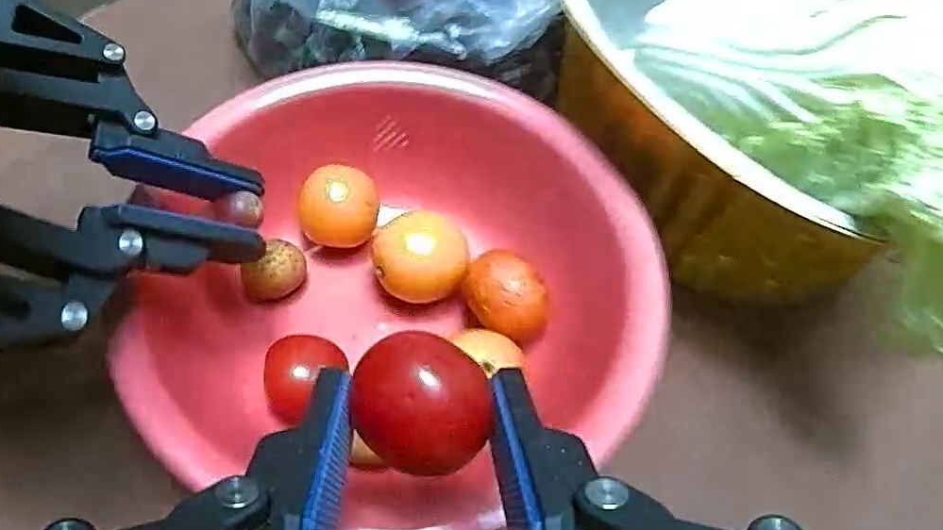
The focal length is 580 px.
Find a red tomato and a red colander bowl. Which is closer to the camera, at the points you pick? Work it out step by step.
Red tomato: at (418, 399), depth ~ 10.6 cm
Red colander bowl: at (465, 148), depth ~ 26.1 cm
Compare the depths: 10.6 < 26.1
Answer: red tomato
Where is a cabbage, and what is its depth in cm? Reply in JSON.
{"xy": [843, 123], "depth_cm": 16.3}
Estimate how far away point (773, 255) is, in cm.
21.8
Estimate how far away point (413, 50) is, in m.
0.28
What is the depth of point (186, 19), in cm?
37.4
